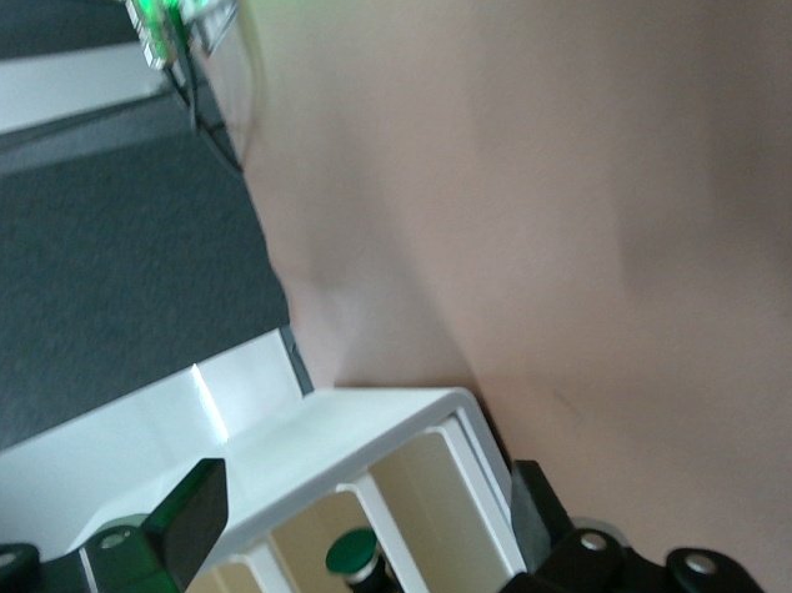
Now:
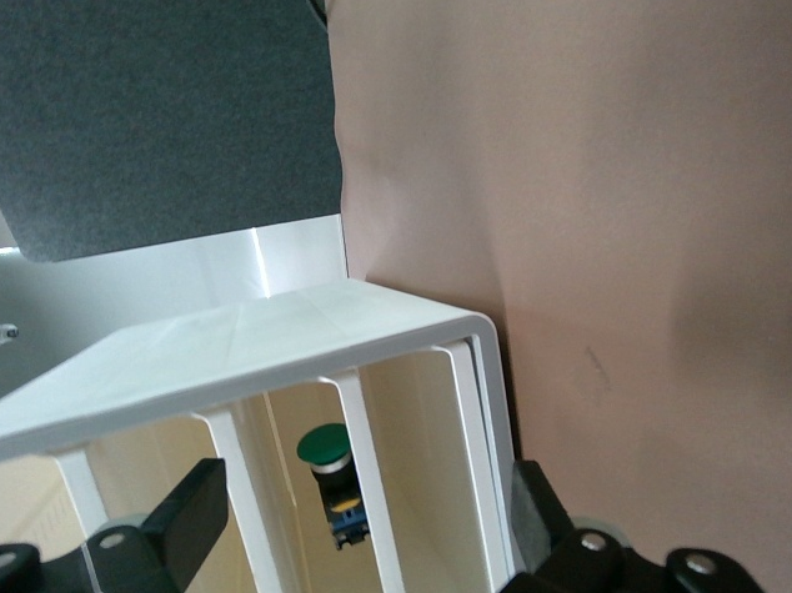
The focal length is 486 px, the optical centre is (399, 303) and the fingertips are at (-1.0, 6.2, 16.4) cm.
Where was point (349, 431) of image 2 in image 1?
[376, 528]
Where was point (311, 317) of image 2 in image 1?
[304, 435]
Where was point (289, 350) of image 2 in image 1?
[301, 471]
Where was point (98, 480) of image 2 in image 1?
out of view
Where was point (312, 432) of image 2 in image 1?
[335, 545]
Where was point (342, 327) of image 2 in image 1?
[341, 435]
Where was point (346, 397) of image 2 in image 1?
[367, 498]
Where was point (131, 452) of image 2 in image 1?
out of view
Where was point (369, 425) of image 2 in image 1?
[392, 518]
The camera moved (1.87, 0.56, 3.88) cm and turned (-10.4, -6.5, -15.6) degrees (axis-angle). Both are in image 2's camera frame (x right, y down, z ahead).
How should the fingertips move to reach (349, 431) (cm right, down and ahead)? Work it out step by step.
Same point in image 1: (376, 528)
Lens distortion: small
Without the rotation = (376, 528) rotated by (10.4, 6.5, 15.6) degrees = (386, 422)
Shift in x = 386 − 349 = 37 px
Pixels from centre = 386 − 399 = -13 px
Depth = (focal length × move right − pixels from centre × move ahead) ÷ shift = (486 × 1.87 − (-13) × 3.88) ÷ 37 = (908.82 − (-50.44)) ÷ 37 = 959.26 ÷ 37 = 25.9 cm
Right of the camera = (x − centre x) × depth ÷ focal length = (349 − 399) × 25.9 ÷ 486 = -2.7 cm
Down from the camera = (y − centre y) × depth ÷ focal length = (431 − 303) × 25.9 ÷ 486 = 6.8 cm
From the fingertips = (right, down, depth) − fingertips = (-2.7, 6.8, 25.9) − (-1.0, 6.2, 16.4) = (-1.7, 0.6, 9.5) cm
Would the fingertips close on that exact spot? no
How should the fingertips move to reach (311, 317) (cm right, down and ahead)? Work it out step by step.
Same point in image 1: (304, 435)
Lens distortion: small
Without the rotation = (304, 435) rotated by (10.4, 6.5, 15.6) degrees = (343, 322)
Shift in x = 343 − 311 = 32 px
Pixels from centre = 343 − 399 = -56 px
Depth = (focal length × move right − pixels from centre × move ahead) ÷ shift = (486 × 1.87 − (-56) × 3.88) ÷ 32 = (908.82 − (-217.28)) ÷ 32 = 1126.1 ÷ 32 = 35.2 cm
Right of the camera = (x − centre x) × depth ÷ focal length = (311 − 399) × 35.2 ÷ 486 = -6.4 cm
Down from the camera = (y − centre y) × depth ÷ focal length = (317 − 303) × 35.2 ÷ 486 = 1.0 cm
From the fingertips = (right, down, depth) − fingertips = (-6.4, 1.0, 35.2) − (-1.0, 6.2, 16.4) = (-5.4, -5.2, 18.8) cm
Would the fingertips close on that exact spot? no
